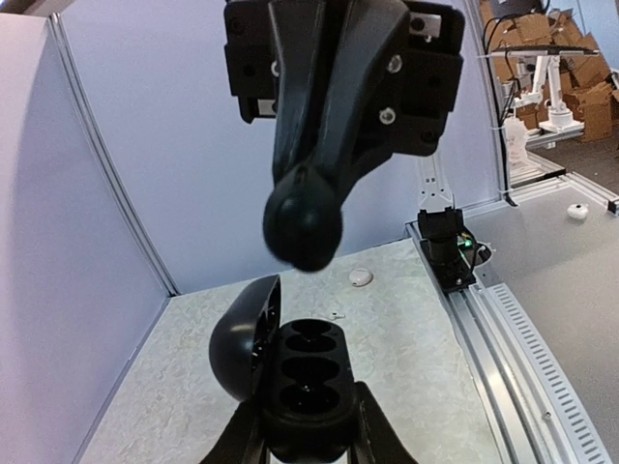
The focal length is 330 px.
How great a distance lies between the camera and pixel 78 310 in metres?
0.610

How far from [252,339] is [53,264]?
29.33 inches

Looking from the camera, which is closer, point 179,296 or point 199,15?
point 199,15

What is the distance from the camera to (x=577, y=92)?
2.634 meters

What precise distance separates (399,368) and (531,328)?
0.222 meters

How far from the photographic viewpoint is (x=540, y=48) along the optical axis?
56.7 centimetres

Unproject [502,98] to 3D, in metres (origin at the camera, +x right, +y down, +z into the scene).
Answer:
(0.480, -0.316, 0.669)

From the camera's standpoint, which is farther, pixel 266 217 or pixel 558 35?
pixel 558 35

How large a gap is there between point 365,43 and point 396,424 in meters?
0.445

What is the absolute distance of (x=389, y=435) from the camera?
0.207 ft

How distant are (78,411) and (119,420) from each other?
0.104 metres

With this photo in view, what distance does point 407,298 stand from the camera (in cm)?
60.1

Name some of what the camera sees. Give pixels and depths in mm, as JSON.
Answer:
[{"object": "perforated metal rail", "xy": [522, 329], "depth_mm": 427}, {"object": "black charging case", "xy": [309, 372], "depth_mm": 90}, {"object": "speckled beige tabletop", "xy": [406, 319], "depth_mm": 554}]

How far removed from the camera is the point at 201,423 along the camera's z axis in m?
0.469

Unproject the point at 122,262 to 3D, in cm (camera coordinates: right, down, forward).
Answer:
(-50.9, 9.8, 81.0)

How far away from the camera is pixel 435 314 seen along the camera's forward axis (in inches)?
21.09

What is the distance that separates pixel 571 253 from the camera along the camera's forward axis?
51.3cm

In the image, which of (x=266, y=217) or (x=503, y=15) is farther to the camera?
(x=503, y=15)
